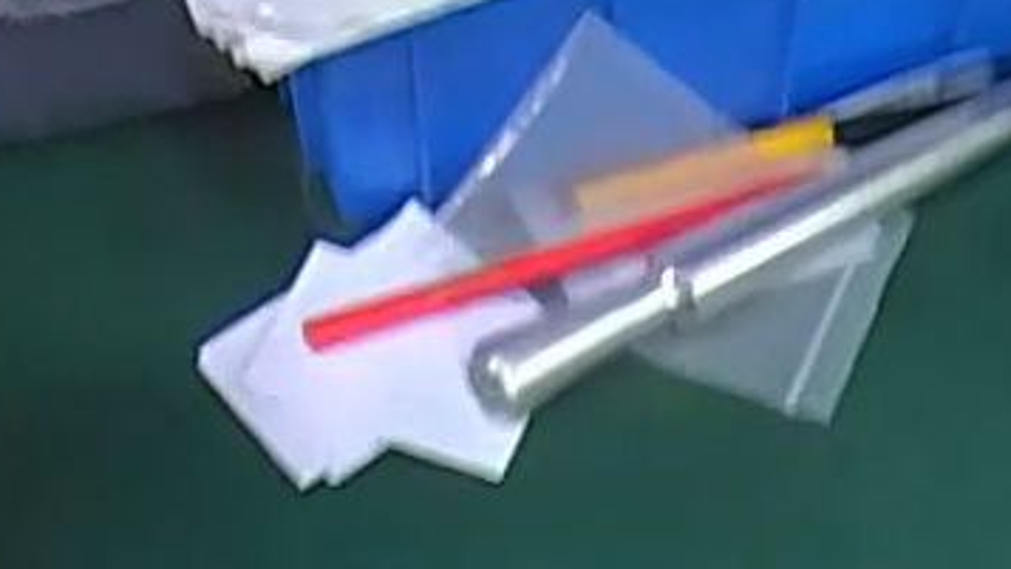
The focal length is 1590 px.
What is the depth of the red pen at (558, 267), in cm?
44.0
